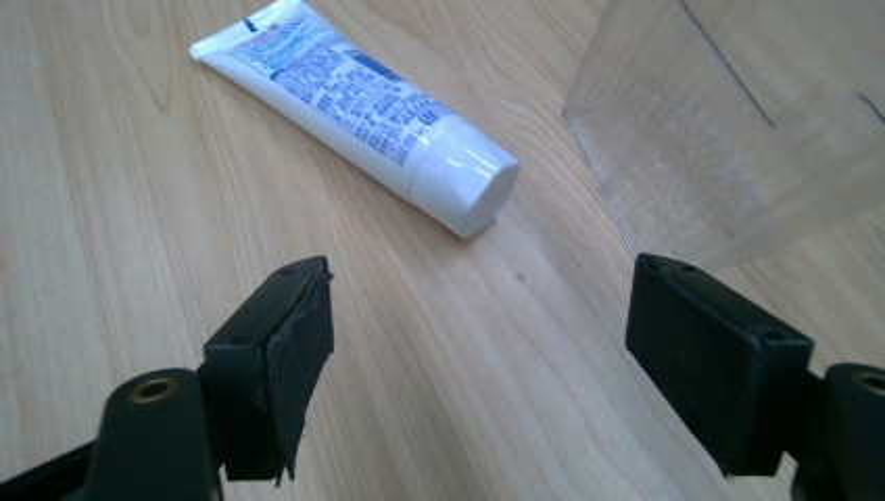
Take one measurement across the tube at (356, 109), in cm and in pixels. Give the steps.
True size ≈ 4.0 cm
Endpoints: (332, 146), (386, 67)
Size in the image = √((386 − 332)² + (146 − 67)²) = 96 px
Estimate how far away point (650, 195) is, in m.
0.18
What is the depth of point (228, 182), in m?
0.19
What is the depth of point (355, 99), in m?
0.18
